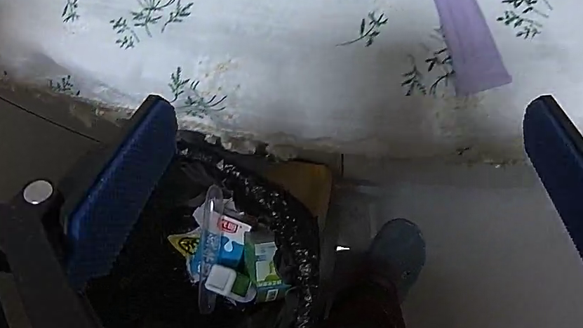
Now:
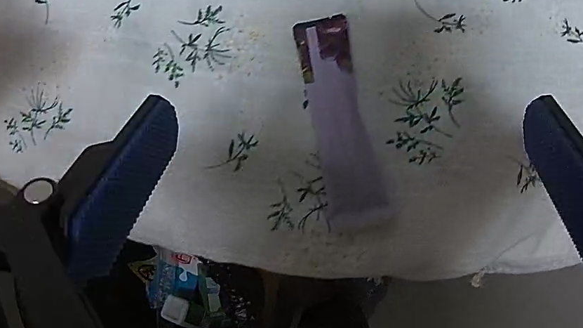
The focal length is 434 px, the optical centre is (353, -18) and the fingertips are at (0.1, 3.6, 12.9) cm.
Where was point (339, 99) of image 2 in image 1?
out of view
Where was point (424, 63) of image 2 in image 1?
out of view
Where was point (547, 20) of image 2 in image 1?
out of view
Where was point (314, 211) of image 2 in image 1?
[442, 78]
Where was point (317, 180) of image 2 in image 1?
[442, 51]
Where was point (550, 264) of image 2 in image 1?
out of view
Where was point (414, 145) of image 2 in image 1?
[519, 22]
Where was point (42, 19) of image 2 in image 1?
out of view
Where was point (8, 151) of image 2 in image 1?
[114, 49]
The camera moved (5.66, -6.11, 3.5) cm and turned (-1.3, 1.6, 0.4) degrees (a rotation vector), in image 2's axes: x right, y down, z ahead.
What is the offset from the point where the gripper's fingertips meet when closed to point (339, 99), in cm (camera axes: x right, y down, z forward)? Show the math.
Same point in image 1: out of view, so can't triangulate
Estimated depth ≈ 19.8 cm
Right of the camera ≈ -0.7 cm
Down from the camera ≈ 5.5 cm
From the fingertips = (right, down, depth) - fingertips = (-0.7, 5.5, 19.8) - (0.1, 3.6, 12.9) = (-0.8, 1.9, 6.9) cm
Between the fingers? no
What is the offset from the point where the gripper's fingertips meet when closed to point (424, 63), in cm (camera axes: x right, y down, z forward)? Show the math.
Same point in image 1: out of view, so can't triangulate
Estimated depth ≈ 21.4 cm
Right of the camera = (x - centre x) * depth / focal length = (424 - 353) * 21.4 / 434 = 3.5 cm
Down from the camera = (y - centre y) * depth / focal length = (63 - (-18)) * 21.4 / 434 = 4.0 cm
From the fingertips = (right, down, depth) - fingertips = (3.5, 4.0, 21.4) - (0.1, 3.6, 12.9) = (3.4, 0.4, 8.5) cm
Between the fingers? no
